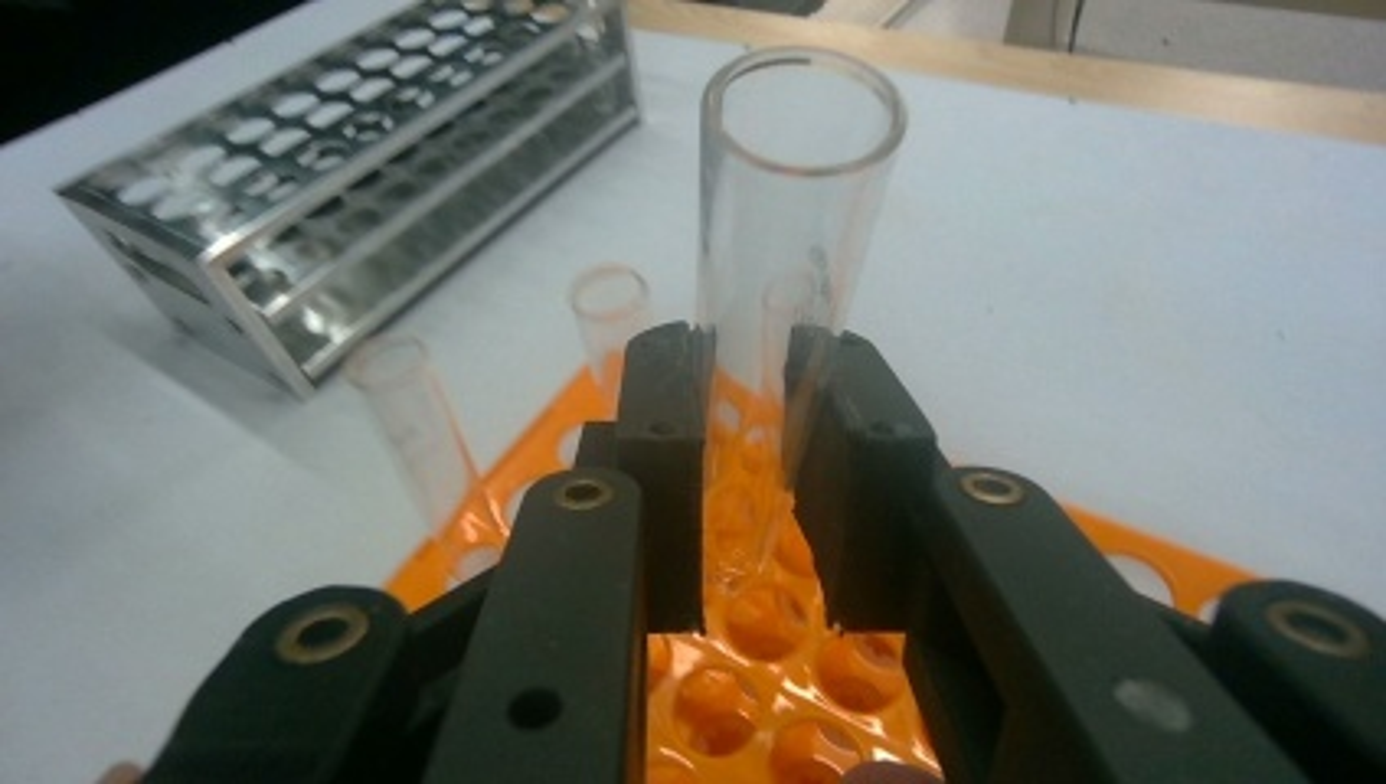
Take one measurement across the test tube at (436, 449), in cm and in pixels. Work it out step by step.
True size ≈ 1.3 cm
Edge pixels: (399, 469), (460, 437)
Size in the image = √((460 - 399)² + (469 - 437)²) = 69 px
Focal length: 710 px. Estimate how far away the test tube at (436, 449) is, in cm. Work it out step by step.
Depth = focal length × true size / size in the image = 710 × 1.3 / 69 = 13.4 cm
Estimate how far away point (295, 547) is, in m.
0.24
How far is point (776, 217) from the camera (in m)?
0.07
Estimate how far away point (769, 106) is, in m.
0.07
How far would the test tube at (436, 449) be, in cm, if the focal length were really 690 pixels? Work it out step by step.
Depth = focal length × true size / size in the image = 690 × 1.3 / 69 = 13.0 cm
